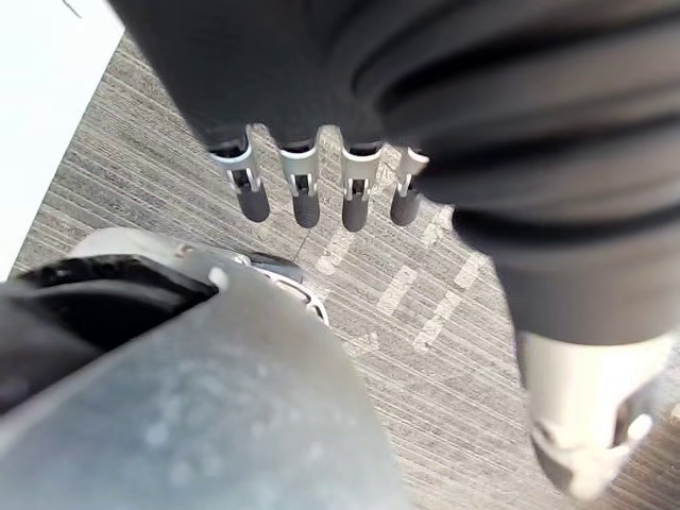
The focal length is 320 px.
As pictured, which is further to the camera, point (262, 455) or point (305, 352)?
point (305, 352)

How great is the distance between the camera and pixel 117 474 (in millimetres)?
62

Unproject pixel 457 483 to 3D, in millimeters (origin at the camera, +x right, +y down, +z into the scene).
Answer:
(265, 561, 823)

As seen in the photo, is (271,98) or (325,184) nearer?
(271,98)

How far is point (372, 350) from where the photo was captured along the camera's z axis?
710 mm

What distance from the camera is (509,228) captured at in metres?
0.071

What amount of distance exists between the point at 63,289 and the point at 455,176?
0.396 feet

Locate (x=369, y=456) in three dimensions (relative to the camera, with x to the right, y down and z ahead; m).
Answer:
(0.006, 0.072, 0.121)

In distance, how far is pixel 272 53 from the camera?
6.5 centimetres

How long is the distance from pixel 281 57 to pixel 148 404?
0.084 m

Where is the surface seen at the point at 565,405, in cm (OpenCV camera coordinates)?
(5.6, 3.7, 8.5)

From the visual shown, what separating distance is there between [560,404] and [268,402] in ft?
0.270

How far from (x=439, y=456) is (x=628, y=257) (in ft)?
2.917

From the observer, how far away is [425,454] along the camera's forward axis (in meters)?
0.787

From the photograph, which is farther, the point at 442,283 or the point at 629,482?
the point at 629,482

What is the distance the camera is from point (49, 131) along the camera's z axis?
20.01 inches

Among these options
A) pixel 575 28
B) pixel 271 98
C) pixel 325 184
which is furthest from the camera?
pixel 325 184

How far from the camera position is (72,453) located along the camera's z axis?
61 millimetres

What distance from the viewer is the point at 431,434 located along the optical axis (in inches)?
30.71

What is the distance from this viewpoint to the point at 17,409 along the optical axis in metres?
0.065

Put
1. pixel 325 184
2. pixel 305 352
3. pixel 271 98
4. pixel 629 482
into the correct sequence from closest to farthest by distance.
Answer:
pixel 271 98
pixel 305 352
pixel 325 184
pixel 629 482

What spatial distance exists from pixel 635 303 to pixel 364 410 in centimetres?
11.3
